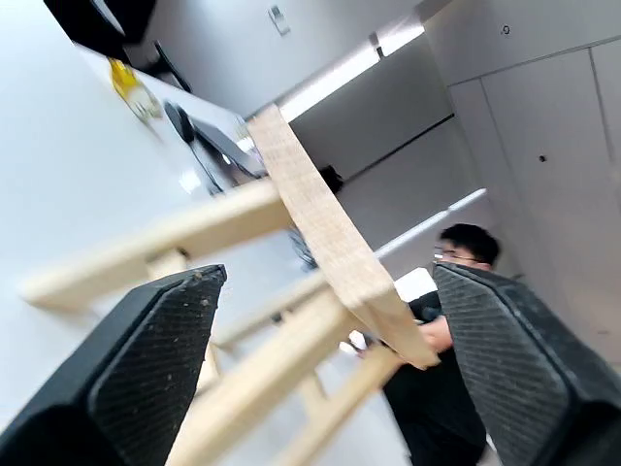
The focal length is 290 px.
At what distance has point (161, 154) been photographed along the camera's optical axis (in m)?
0.561

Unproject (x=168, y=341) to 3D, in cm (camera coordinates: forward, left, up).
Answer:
(6.9, 3.6, -2.1)

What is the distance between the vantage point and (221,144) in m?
0.879

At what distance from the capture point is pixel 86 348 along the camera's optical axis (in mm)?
56

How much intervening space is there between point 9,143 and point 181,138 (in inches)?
18.65

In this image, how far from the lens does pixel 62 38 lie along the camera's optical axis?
1.449ft

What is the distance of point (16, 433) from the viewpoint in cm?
4.1

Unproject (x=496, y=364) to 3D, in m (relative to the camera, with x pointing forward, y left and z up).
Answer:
(0.067, -0.040, -0.026)

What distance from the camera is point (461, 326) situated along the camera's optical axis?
0.084m

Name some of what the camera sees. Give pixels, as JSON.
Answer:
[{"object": "stool", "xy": [310, 242]}]

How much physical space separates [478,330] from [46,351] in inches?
10.74

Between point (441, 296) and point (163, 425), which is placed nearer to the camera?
point (163, 425)

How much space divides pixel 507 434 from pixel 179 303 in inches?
3.21

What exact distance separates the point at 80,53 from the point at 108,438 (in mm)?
650

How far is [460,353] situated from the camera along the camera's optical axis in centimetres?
8.7

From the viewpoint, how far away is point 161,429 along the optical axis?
67 mm

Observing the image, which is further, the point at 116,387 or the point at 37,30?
the point at 37,30

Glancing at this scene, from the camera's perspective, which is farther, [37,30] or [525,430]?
[37,30]
